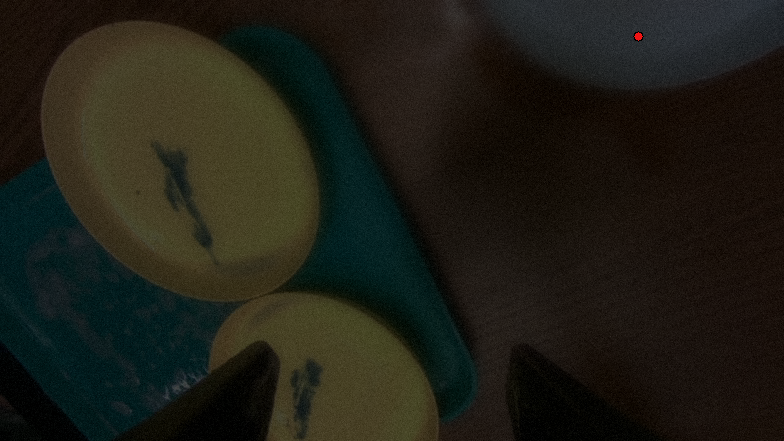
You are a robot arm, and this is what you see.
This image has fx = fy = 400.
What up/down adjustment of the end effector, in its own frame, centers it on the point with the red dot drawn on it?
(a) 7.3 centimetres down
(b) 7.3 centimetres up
(b) 7.3 centimetres up
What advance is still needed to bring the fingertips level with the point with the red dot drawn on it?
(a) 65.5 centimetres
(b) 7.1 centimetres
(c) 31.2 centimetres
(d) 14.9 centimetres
(d) 14.9 centimetres
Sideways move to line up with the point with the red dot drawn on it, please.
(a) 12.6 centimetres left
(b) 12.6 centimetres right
(b) 12.6 centimetres right
